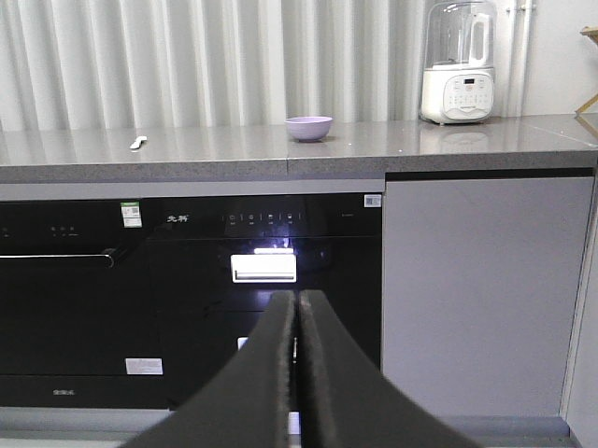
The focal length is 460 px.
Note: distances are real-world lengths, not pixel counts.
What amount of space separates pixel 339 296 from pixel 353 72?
32.29 inches

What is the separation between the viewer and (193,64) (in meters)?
1.680

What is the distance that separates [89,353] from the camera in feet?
4.141

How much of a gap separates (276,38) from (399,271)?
3.021 feet

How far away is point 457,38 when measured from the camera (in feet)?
4.759

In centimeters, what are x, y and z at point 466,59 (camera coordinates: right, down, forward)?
(51.7, -46.1, 143.6)

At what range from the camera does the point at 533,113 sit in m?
1.597

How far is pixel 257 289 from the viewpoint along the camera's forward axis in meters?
1.174

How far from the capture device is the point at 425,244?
1.105m

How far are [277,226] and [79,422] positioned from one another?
857mm

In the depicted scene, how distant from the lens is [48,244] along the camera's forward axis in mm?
1149

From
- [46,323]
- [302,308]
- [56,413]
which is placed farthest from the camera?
[56,413]

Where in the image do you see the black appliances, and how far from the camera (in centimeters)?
[76,309], 120.6 centimeters

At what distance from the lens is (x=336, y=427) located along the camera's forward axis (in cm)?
6.3

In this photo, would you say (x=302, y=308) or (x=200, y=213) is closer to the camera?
(x=302, y=308)

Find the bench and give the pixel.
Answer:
[374, 154]

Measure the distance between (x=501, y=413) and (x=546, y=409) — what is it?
11.4cm

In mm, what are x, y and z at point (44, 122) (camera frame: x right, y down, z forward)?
(-924, -315, 1704)
